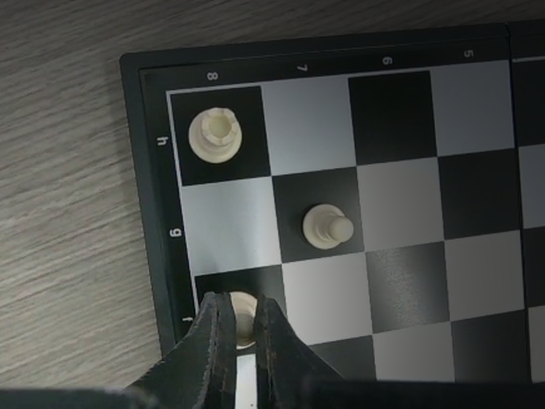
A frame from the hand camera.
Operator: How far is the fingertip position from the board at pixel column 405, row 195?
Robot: My estimate: 3.0 in.
